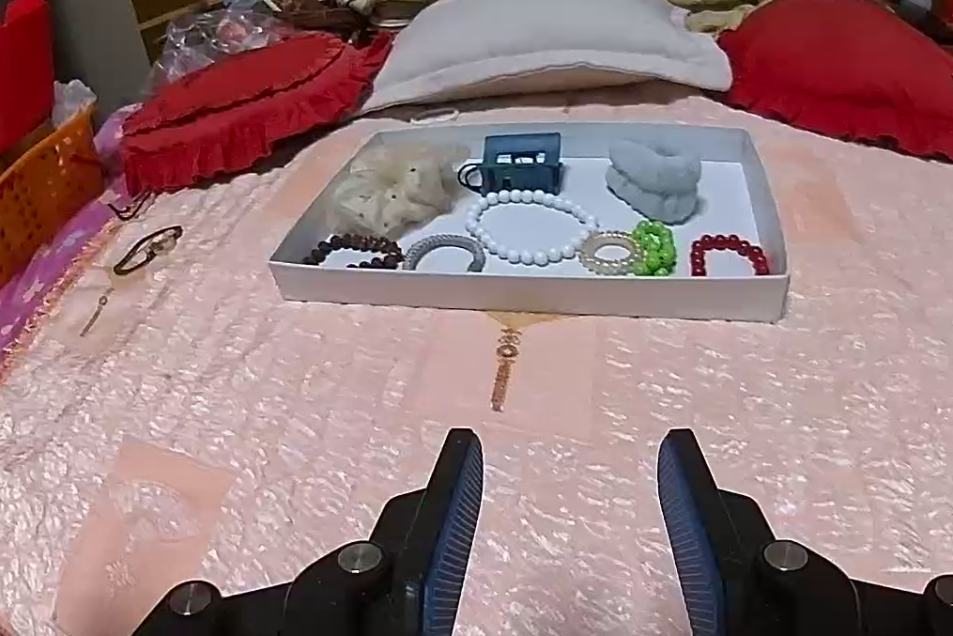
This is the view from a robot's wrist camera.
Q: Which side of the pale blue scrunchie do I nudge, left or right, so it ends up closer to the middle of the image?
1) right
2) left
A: 1
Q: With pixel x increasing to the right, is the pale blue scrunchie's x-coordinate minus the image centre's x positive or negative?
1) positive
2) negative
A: 1
